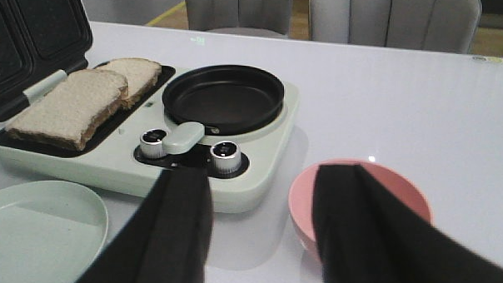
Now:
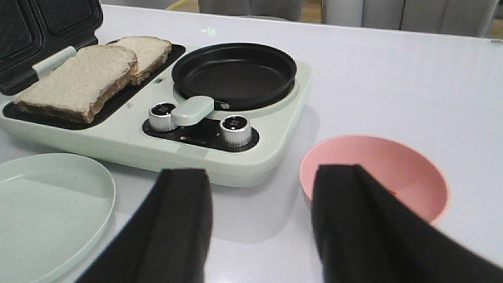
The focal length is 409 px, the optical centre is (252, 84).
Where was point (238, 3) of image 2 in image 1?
[226, 15]
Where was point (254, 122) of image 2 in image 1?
[244, 147]
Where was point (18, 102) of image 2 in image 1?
[10, 129]
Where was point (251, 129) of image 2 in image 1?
[241, 154]
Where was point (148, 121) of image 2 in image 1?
[140, 147]
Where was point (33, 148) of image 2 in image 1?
[26, 176]
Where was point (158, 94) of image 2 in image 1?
[149, 119]
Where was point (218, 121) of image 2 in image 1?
[209, 147]
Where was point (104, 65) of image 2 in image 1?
[95, 90]
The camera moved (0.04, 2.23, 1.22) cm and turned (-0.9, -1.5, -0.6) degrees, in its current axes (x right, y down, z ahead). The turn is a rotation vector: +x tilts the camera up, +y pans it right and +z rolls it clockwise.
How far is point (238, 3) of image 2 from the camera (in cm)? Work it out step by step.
Same point in image 1: (226, 15)
Lens distortion: small
Without the rotation = (226, 15) rotated by (0.9, 1.5, 0.6) degrees = (237, 8)
Disparity in y = 8 - 3 = 5 px, too small to triangulate
Estimated depth ~ 182.7 cm
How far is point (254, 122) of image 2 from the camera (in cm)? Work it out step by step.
Same point in image 1: (244, 147)
Lens distortion: small
Without the rotation = (244, 147) rotated by (0.9, 1.5, 0.6) degrees = (254, 140)
Disparity in y = 140 - 122 = 18 px
Pixels from centre = 140 - 84 = 56 px
Depth = (focal length * move down - pixels from centre * move ahead) / disparity = (409 * 2.23 - 56 * 1.22) / 18 = (912.07 - 68.32) / 18 = 843.75 / 18 = 46.9 cm
